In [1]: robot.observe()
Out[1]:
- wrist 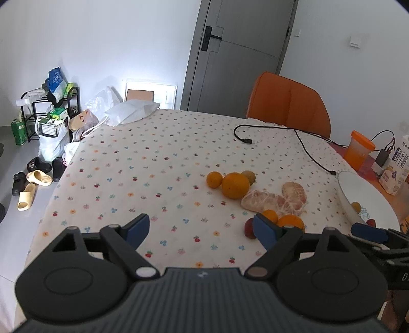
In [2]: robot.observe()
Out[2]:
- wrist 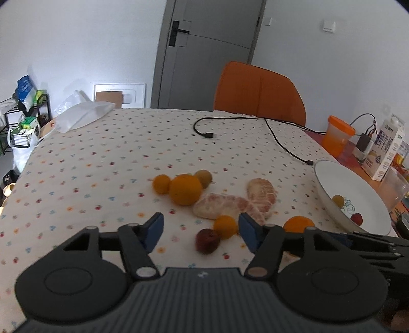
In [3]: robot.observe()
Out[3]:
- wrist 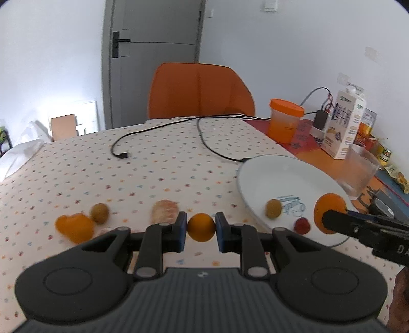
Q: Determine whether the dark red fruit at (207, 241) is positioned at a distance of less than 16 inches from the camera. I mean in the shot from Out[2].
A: Yes.
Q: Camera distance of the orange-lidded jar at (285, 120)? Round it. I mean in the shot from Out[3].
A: The camera is separated from the orange-lidded jar at (285, 120) by 18 inches.
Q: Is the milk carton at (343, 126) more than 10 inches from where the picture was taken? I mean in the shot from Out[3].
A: Yes.
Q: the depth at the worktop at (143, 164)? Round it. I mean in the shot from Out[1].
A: The camera is separated from the worktop at (143, 164) by 12 inches.
